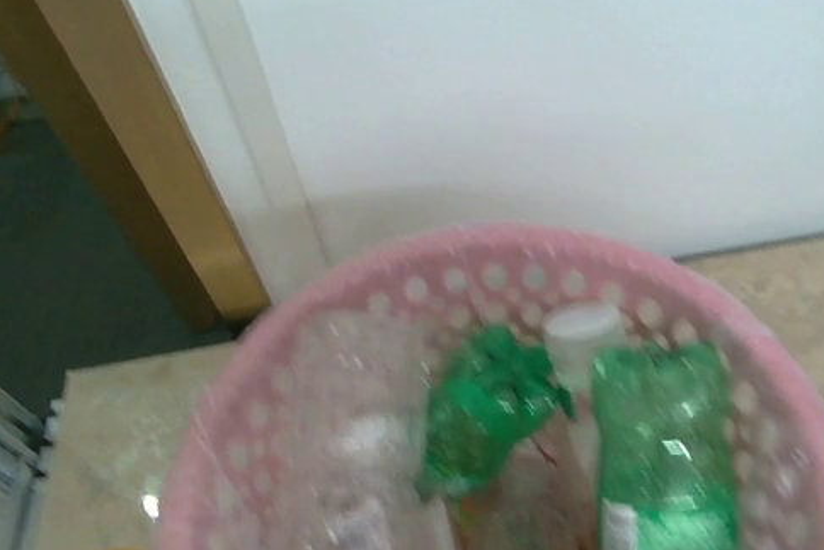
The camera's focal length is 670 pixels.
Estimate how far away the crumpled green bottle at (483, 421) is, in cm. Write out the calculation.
Physical size ~ 5.4 cm
Edges: (441, 374), (510, 452)
Apparent size = sqrt((510 - 441)**2 + (452 - 374)**2) = 104 px
Depth = focal length * physical size / apparent size = 670 * 5.4 / 104 = 34.8 cm
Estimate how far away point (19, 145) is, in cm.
199.8
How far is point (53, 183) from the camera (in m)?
1.889
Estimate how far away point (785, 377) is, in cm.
27.7
